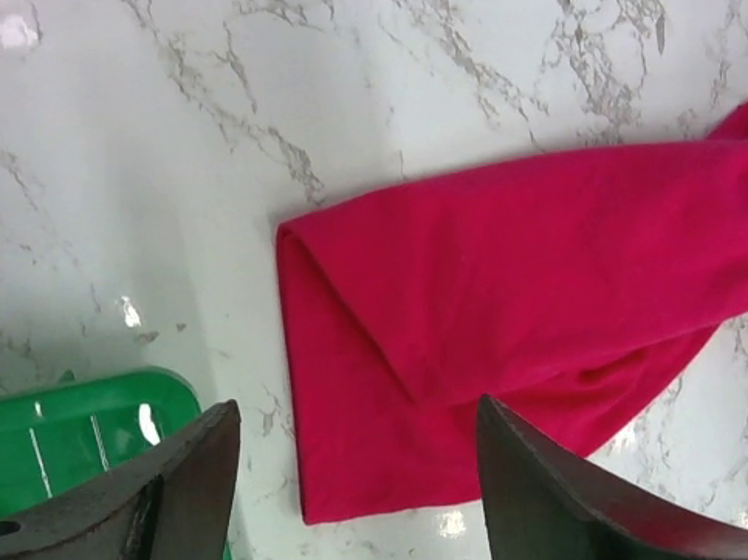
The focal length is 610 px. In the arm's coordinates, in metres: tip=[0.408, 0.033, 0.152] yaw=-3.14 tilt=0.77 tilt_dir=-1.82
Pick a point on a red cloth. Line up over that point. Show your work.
Red cloth: at (558, 282)
Spot straight below the gripper: (287, 339)
Offset right in the picture ≈ 0.126 m
Offset up in the picture ≈ 0.026 m
Picture right, in the arm's axes = (cos(yaw), sin(yaw)) = (cos(-3.14), sin(-3.14)) = (-1.000, -0.002)
Picture up, in the arm's axes = (-sin(yaw), cos(yaw)) = (0.002, -1.000)
Move = offset right * picture right + offset up * picture up = 0.126 * (-1.000, -0.002) + 0.026 * (0.002, -1.000) = (-0.126, -0.026) m
Goal = tip + move = (0.408, 0.033) + (-0.126, -0.026) = (0.282, 0.007) m
Distance to move = sqrt((-0.126)^2 + (-0.026)^2) = 0.129 m
Lined up before moving (within 0.02 m)? 0.129 >= 0.02, so no
